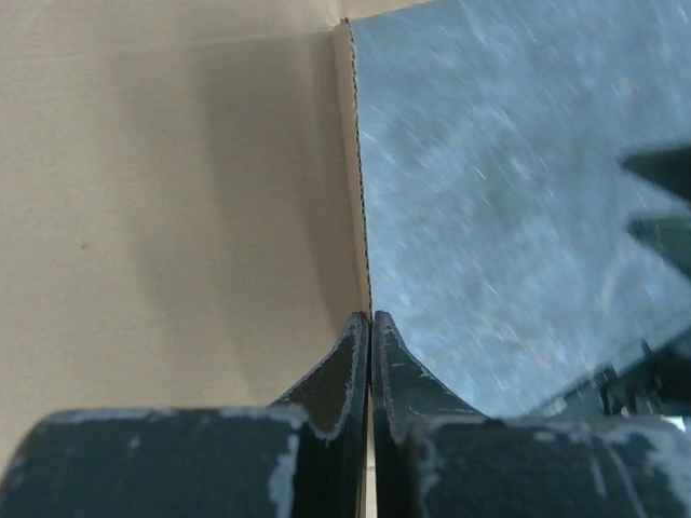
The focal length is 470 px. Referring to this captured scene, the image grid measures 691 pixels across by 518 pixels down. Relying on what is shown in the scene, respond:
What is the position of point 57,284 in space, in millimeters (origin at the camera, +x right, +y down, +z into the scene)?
(-148, 13, 249)

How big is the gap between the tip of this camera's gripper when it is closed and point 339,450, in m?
0.107

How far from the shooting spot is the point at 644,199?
46.5 cm

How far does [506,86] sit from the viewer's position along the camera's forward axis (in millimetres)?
375

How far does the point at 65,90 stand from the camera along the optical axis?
9.80 inches

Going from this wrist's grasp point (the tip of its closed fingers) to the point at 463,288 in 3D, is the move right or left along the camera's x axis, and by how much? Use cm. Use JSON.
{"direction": "right", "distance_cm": 8.8}

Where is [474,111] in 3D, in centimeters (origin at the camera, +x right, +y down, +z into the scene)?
(10.2, -11.6, 36.2)

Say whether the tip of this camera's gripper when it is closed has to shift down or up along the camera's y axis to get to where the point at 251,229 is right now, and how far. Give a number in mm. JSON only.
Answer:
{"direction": "up", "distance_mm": 38}

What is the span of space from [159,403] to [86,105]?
0.559ft

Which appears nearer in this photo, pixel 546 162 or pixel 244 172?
pixel 244 172

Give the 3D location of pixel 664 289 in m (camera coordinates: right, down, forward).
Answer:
(0.356, 0.034, 0.495)

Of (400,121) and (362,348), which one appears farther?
(400,121)

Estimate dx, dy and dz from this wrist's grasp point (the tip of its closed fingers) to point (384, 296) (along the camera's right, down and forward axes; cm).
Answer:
(2.1, 0.8, 19.2)

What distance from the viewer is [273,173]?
299 millimetres

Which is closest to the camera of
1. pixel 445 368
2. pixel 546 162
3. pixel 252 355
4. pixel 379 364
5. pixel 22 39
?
pixel 379 364

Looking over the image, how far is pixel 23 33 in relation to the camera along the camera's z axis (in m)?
0.240

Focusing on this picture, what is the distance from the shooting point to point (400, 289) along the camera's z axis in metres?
0.346

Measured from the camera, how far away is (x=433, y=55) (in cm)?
34.2

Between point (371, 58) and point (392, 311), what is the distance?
0.180 meters

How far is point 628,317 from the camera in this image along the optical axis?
470 millimetres

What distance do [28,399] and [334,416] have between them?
24.0 cm

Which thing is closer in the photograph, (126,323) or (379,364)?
(379,364)

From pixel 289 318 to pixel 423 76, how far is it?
0.200m

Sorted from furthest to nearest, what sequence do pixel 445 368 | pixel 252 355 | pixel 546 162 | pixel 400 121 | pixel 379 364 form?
pixel 546 162 → pixel 445 368 → pixel 400 121 → pixel 252 355 → pixel 379 364

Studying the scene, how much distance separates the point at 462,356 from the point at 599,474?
14.30 inches

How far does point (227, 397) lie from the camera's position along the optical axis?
11.75 inches

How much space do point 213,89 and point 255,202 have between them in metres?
0.070
